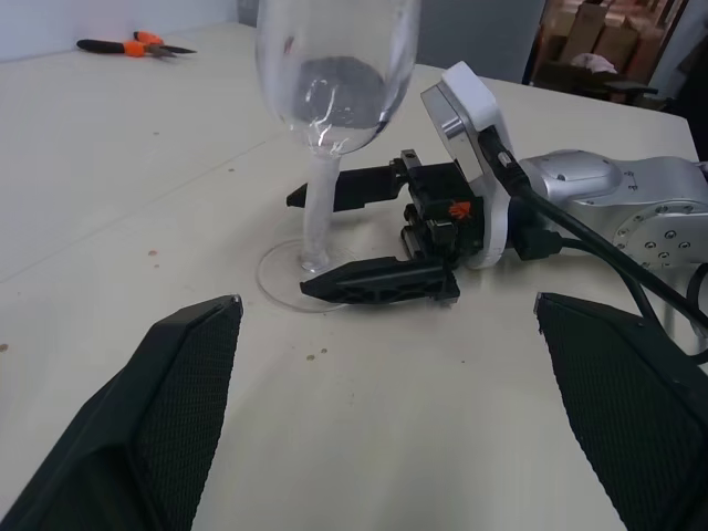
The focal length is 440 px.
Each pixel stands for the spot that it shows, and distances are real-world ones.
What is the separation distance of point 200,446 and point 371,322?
6.15 inches

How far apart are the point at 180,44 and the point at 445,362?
683 mm

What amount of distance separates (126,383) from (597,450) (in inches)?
3.22

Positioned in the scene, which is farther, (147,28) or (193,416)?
(147,28)

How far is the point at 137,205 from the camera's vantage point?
0.302 metres

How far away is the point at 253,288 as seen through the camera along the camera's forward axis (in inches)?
9.60

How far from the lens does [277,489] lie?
158 mm

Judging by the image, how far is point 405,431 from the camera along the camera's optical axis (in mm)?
182

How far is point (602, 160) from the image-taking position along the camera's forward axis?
258mm

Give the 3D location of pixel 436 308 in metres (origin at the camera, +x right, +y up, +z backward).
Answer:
(0.046, -0.022, -0.239)

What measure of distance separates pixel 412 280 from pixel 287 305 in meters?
0.068

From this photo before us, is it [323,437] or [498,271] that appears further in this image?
[498,271]

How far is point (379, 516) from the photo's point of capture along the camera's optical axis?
15.4cm

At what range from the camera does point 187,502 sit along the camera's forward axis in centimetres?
7.1

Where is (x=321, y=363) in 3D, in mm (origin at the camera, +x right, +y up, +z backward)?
(-14, -45, -207)

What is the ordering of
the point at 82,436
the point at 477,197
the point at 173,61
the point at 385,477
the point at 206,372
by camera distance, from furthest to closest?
the point at 173,61 → the point at 477,197 → the point at 385,477 → the point at 206,372 → the point at 82,436

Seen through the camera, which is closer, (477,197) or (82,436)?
(82,436)

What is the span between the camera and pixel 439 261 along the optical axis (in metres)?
0.238

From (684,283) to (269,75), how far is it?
279 mm

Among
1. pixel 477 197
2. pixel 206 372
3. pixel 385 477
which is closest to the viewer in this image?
pixel 206 372

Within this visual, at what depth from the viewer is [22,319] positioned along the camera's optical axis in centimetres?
21.3

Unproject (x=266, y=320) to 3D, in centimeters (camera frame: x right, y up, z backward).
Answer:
(-4.4, -2.7, -22.6)

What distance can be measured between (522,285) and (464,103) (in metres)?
0.114
